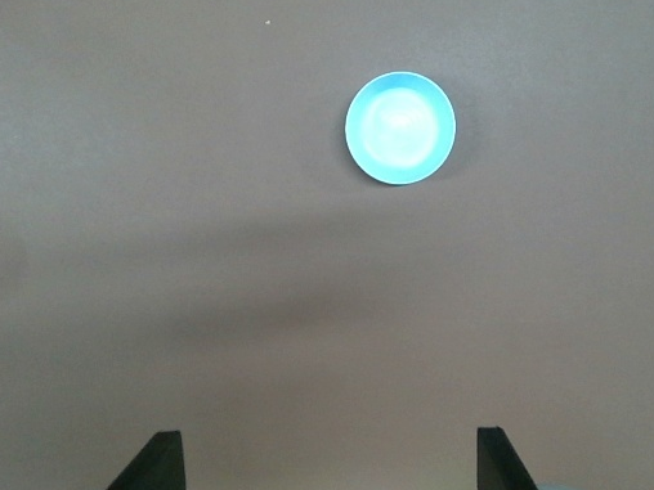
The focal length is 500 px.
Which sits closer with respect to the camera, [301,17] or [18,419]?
[301,17]

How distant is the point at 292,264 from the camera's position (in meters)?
0.629

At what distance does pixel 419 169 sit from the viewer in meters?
0.577

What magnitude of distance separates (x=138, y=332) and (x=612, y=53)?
26.41 inches

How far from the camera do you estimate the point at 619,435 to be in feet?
2.057

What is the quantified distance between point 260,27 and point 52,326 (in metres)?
0.472

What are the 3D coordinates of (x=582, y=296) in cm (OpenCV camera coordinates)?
(31.8, 6.4, 59.5)

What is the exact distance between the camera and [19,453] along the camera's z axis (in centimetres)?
73.3

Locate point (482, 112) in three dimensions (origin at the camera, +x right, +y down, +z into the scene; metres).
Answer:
(0.180, -0.153, 0.566)

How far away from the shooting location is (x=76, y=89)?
0.613 m

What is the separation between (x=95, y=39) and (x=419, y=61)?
1.228 ft

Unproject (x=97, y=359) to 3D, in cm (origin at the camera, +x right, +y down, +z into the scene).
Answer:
(-30.9, 15.5, 69.0)

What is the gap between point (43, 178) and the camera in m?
0.642

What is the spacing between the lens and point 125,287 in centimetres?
66.2

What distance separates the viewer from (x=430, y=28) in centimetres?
55.4

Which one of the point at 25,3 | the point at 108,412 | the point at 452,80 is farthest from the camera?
the point at 108,412

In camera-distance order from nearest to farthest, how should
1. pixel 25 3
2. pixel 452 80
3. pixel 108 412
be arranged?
pixel 452 80 → pixel 25 3 → pixel 108 412

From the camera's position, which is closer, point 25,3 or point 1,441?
point 25,3

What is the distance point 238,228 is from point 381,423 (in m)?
0.320

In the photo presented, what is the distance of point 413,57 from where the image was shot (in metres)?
0.563

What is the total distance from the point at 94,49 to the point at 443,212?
452 millimetres

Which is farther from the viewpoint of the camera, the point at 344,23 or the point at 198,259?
the point at 198,259

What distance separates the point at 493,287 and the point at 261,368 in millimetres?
319
